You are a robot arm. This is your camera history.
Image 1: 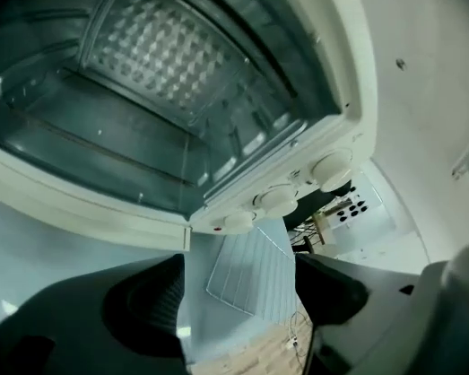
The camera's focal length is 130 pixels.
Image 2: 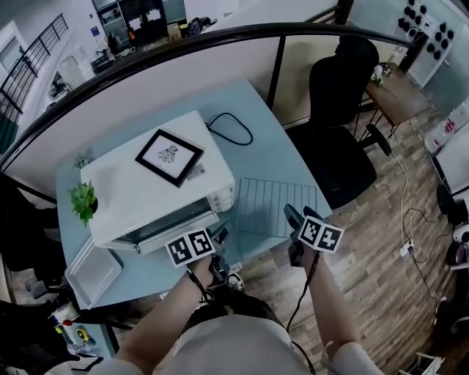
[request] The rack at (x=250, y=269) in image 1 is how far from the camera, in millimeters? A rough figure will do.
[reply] Approximately 270 millimeters.
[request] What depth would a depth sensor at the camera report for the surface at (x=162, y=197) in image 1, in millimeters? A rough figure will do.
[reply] Approximately 192 millimeters.
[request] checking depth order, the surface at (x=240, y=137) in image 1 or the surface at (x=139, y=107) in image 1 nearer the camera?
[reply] The surface at (x=240, y=137) in image 1.
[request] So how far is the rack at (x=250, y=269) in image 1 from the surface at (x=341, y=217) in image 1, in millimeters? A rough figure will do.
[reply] Approximately 4694 millimeters.
